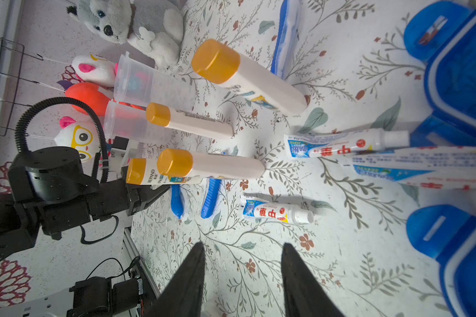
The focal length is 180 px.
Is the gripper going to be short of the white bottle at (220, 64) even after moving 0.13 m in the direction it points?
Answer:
No
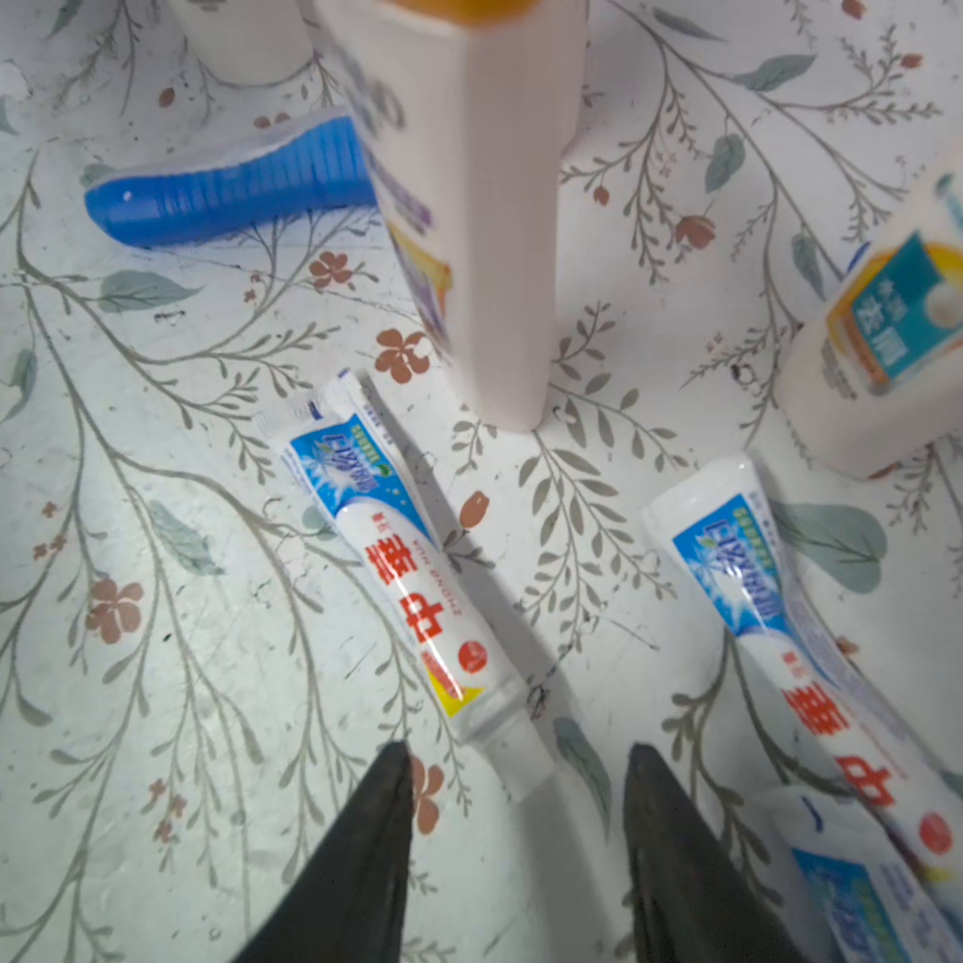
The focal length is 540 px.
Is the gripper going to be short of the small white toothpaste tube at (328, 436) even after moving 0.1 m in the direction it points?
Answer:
No
